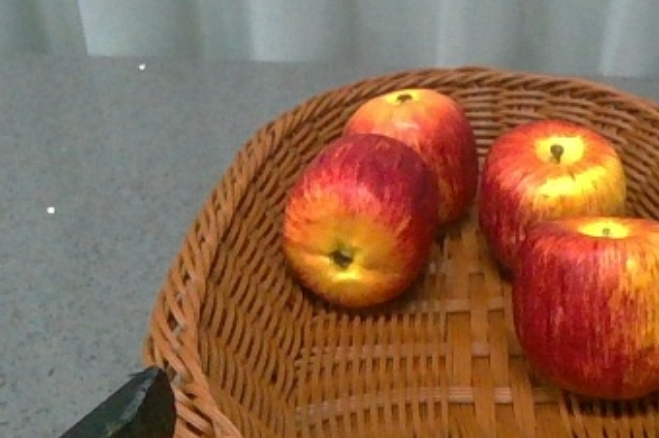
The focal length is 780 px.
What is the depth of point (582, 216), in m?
0.333
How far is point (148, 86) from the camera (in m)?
0.619
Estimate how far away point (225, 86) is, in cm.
62.3
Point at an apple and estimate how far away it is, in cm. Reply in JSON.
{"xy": [603, 316], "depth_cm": 26.2}
